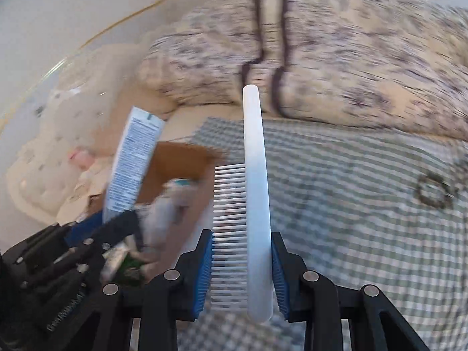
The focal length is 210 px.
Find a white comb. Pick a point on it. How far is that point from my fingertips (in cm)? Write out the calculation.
Where the fingertips would meet: pixel (243, 240), depth: about 12.9 cm
White comb: pixel (255, 193), depth: about 12.7 cm
Forward = object depth - fingertip depth = 12.7 - 12.9 = -0.2 cm
Right of the fingertips: about 0.7 cm
Down from the fingertips: about -3.0 cm
Straight-line distance = sqrt(forward^2 + right^2 + down^2) = sqrt((-0.2)^2 + 0.7^2 + (-3.0)^2) = 3.1 cm
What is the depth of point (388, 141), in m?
0.33
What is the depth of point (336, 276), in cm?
25.0
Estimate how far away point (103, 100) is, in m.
0.91
